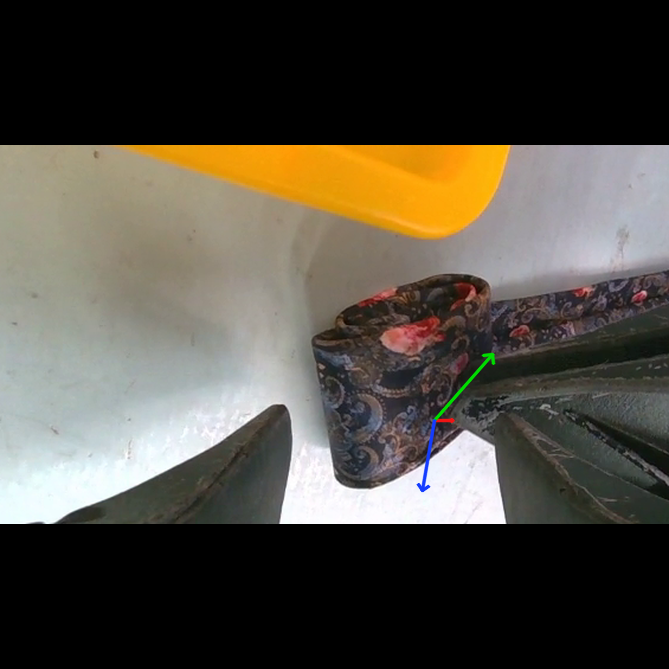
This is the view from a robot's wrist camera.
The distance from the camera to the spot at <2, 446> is 0.139 m.
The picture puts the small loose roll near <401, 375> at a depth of 0.147 m.
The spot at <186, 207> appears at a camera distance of 0.145 m.
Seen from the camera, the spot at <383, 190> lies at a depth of 0.099 m.
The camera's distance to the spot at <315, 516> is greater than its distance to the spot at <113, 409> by 0.043 m.
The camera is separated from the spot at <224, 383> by 0.162 m.
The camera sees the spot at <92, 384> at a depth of 0.145 m.
